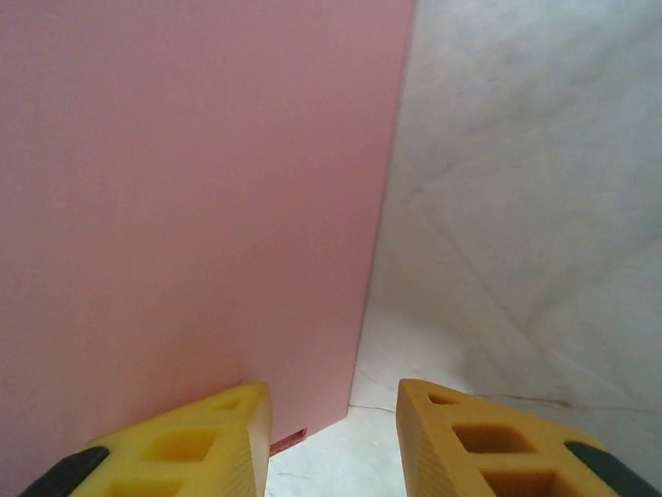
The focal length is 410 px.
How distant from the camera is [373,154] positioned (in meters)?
0.108

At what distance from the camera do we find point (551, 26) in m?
0.083

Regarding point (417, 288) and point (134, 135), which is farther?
point (417, 288)

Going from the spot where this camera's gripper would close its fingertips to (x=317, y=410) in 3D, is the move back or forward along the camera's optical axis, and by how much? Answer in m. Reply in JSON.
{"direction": "forward", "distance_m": 0.026}

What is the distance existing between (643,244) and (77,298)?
10.0 cm

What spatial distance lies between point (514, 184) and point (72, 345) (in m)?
0.092

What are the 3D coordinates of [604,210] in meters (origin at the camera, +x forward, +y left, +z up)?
(0.078, -0.054, 0.008)

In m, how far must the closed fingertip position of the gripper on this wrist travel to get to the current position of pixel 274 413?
0.023

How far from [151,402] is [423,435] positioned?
0.052m

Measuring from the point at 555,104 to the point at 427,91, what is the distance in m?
0.031

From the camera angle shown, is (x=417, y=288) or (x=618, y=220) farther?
(x=417, y=288)

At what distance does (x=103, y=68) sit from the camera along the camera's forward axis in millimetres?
61

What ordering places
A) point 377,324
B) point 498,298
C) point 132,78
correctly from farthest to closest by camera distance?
point 377,324 → point 498,298 → point 132,78

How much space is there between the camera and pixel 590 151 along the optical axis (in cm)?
7.9

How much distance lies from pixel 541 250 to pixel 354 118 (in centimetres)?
5.3

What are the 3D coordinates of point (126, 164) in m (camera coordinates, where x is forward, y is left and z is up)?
(0.066, 0.033, 0.014)

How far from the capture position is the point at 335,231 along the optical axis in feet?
0.346

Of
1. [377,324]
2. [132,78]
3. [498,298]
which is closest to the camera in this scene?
[132,78]

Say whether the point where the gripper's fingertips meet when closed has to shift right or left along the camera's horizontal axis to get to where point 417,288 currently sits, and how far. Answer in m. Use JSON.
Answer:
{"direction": "right", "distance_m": 0.023}

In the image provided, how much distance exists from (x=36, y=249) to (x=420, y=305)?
84 mm

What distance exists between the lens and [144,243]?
0.235 feet

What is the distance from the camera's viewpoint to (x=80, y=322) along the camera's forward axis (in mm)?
67

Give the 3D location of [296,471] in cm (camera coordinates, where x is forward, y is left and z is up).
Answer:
(14.6, 1.1, -8.0)

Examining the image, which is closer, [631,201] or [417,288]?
[631,201]

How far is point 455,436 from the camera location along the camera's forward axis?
0.215 ft

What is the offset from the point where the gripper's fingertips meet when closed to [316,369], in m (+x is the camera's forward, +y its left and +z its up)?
(0.020, 0.004, 0.002)

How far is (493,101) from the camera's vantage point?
9.2 cm
